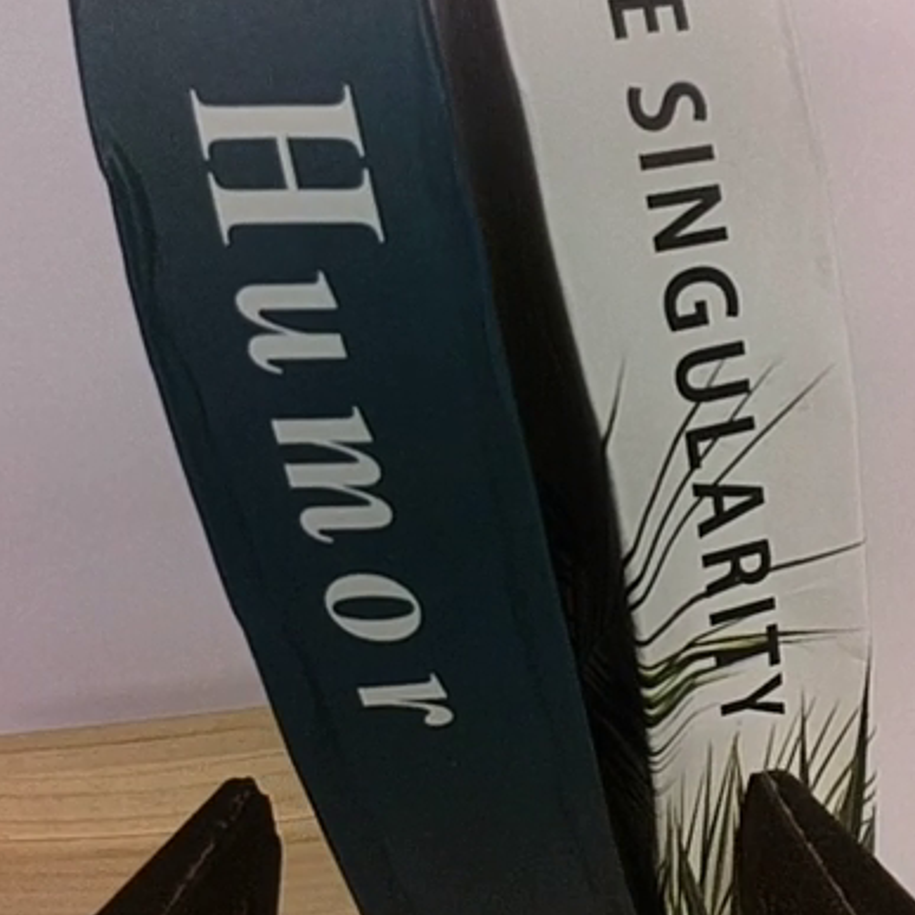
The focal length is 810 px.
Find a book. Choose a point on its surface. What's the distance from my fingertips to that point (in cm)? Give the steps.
Where the fingertips would meet: pixel (508, 822), depth ≈ 9.3 cm
Book: pixel (270, 105), depth ≈ 8.1 cm
Forward = object depth − fingertip depth = 8.1 − 9.3 = -1.2 cm
Right of the fingertips ≈ -2.6 cm
Down from the fingertips ≈ -8.5 cm
Total distance = √(forward² + right² + down²) = √((-1.2)² + (-2.6)² + (-8.5)²) = 9.0 cm
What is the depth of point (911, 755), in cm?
52.9
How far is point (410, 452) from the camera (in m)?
0.091
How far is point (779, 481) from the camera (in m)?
0.108
